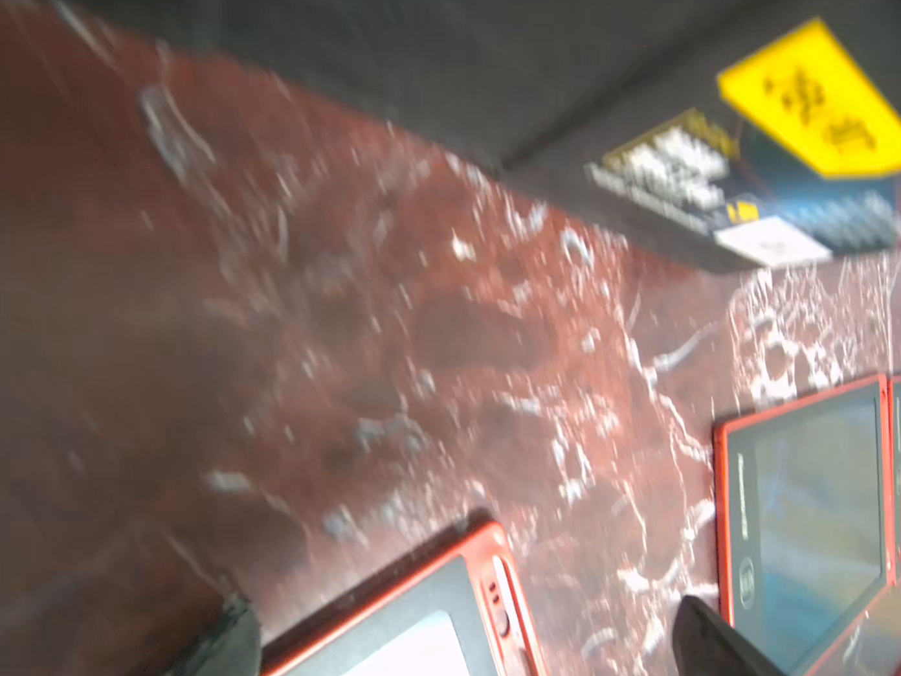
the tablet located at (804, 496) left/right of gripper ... right
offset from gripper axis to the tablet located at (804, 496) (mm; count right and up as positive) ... (189, -80)
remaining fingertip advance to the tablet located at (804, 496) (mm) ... 123
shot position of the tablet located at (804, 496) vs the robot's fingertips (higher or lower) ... higher
